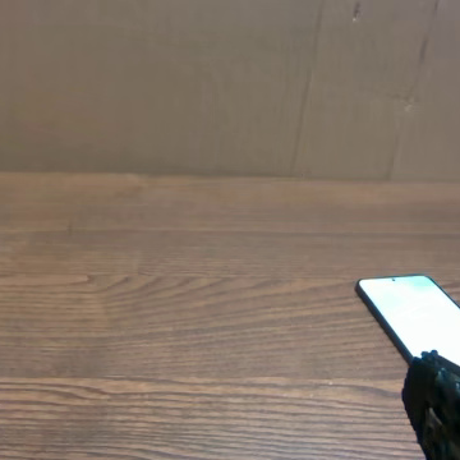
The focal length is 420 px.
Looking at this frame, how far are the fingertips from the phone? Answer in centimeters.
Approximately 31.5cm.
